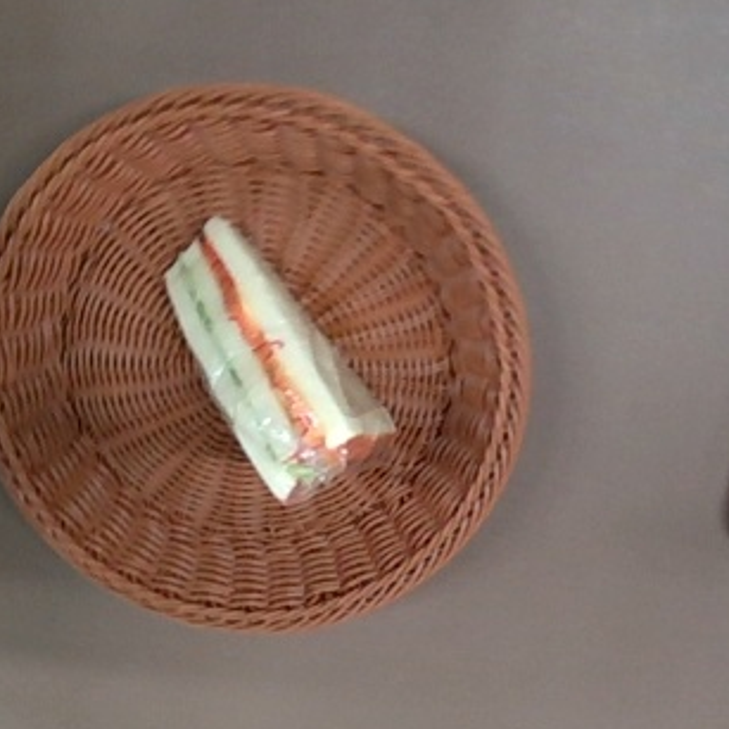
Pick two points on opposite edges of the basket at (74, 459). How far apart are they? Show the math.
True span ≈ 29.2 cm
Opposite edges: (249, 86), (249, 630)
Apparent span = 630 - 86 = 544 px
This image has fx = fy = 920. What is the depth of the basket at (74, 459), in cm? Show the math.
Distance = focal length · true span / apparent span = 920 · 29.2 / 544 = 49.4 cm
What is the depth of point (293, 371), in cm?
42.7
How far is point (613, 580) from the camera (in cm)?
57.7
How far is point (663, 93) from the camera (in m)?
0.48
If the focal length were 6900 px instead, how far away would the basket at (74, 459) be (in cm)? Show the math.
Distance = focal length · true span / apparent span = 6900 · 29.2 / 544 = 370.4 cm
